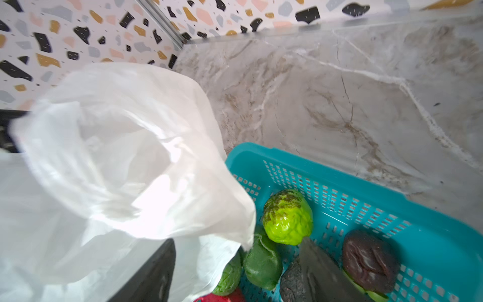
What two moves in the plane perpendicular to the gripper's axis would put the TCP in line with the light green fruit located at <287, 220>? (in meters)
The gripper should go 0.068 m to the right and 0.093 m down.

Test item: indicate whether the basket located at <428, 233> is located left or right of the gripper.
The answer is right.

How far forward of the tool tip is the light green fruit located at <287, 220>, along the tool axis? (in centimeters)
9.8 cm from the fingertips.

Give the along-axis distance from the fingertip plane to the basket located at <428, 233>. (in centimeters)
Something like 3.9 cm.

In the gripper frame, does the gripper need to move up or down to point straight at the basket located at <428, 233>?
To aim directly at the basket located at <428, 233>, the end effector must shift, in its own frame, down.

